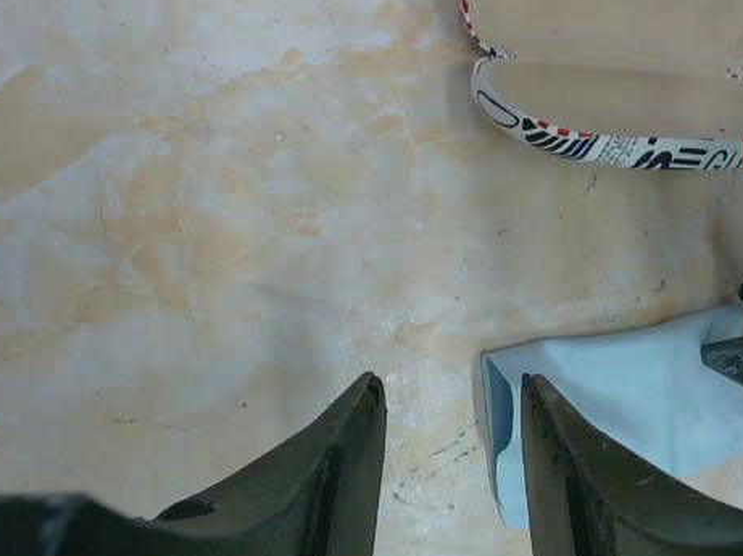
Sideways move to line up with the light blue cloth at (643, 385), please. Answer: Right: 3.0 inches.
How far forward, along the gripper's axis, is the light blue cloth at (643, 385) from the tips of the jaws? Answer: Approximately 2.4 inches.
